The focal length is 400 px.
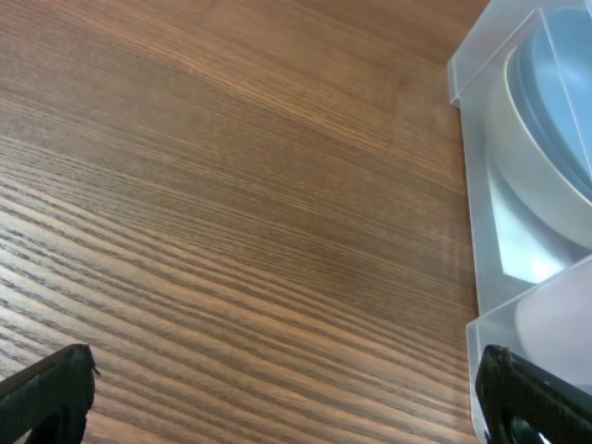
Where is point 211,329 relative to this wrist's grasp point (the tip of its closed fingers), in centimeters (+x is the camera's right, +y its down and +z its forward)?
(-3.8, 1.8, 9.8)

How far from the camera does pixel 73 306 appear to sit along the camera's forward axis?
0.176 m

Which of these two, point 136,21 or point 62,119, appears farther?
point 136,21

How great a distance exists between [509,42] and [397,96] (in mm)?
88

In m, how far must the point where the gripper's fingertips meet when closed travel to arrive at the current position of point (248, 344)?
0.106

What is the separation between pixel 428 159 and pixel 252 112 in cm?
14.1

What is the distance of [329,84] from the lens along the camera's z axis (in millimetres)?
312

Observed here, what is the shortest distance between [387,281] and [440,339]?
0.148ft

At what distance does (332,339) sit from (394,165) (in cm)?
14.1

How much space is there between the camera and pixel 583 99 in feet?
0.714

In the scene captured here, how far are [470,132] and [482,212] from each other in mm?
72

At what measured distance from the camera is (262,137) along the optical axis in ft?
0.857

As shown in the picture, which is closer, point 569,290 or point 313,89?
point 569,290

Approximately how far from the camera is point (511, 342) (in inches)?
9.62

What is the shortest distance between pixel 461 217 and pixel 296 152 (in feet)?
0.426

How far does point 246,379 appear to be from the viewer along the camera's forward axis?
0.617 ft

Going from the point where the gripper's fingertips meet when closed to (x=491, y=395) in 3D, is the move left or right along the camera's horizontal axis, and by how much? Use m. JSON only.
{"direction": "right", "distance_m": 0.047}

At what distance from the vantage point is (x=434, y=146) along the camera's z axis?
12.65 inches

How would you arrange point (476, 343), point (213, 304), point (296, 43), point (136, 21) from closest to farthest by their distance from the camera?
point (213, 304)
point (476, 343)
point (136, 21)
point (296, 43)

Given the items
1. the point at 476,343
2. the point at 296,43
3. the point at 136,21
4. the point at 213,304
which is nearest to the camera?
the point at 213,304

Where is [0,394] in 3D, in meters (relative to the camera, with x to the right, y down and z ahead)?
(-0.050, 0.029, 0.067)

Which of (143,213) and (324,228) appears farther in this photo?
(324,228)

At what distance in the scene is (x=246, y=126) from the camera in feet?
0.857

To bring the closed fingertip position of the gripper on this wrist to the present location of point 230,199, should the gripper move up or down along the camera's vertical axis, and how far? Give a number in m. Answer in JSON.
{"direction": "up", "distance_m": 0.047}

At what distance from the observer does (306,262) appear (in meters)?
0.229

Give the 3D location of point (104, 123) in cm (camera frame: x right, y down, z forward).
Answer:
(-10.9, -5.6, 22.5)

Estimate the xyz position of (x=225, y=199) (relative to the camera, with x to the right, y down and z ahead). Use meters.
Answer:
(-0.041, -0.013, 0.230)
